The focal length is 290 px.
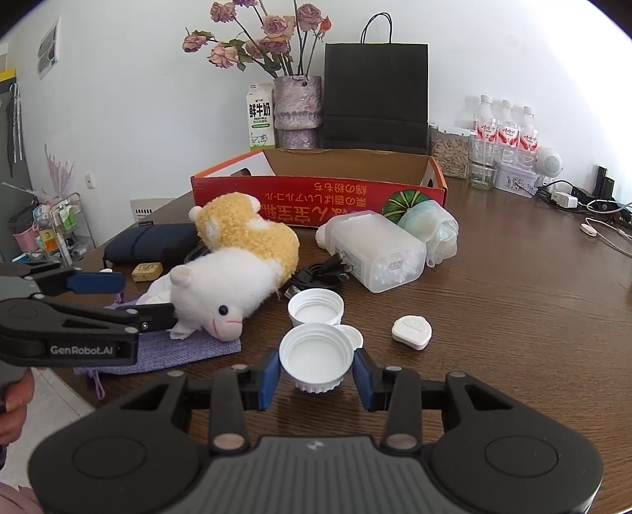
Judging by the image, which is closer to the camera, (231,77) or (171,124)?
(231,77)

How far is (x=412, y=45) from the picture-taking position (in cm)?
47.5

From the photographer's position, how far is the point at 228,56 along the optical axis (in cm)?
52.1

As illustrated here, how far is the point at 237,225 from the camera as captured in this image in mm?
234

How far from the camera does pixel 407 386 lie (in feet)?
0.271

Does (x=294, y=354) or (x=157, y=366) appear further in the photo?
(x=157, y=366)

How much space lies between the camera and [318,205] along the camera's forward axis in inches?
13.29

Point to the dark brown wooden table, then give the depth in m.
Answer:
(533, 316), 0.219 m

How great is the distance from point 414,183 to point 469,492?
0.535 m

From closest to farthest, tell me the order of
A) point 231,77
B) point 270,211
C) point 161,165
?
point 270,211 < point 231,77 < point 161,165

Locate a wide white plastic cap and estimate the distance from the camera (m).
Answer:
(316, 358), 0.144 m

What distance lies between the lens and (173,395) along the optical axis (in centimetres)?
7.3

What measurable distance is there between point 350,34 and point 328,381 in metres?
0.846

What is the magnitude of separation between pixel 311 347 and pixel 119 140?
4.636 ft

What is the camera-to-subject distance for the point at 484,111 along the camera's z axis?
560mm

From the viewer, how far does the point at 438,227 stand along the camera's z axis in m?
0.253

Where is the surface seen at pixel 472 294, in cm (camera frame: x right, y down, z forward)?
(14.7, 0.9, 25.1)

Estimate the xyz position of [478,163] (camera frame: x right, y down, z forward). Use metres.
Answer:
(0.373, -0.280, 0.563)

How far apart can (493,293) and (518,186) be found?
1.601 feet
